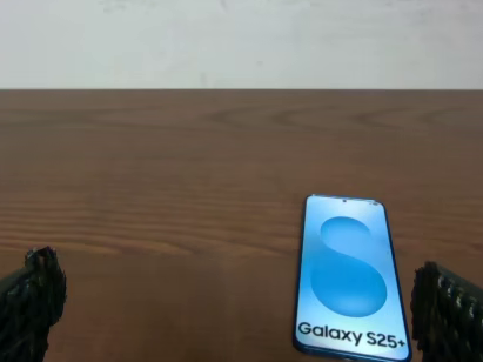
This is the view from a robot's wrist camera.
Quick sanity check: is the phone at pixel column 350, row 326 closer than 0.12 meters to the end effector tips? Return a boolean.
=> False
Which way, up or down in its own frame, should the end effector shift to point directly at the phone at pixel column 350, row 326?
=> Down
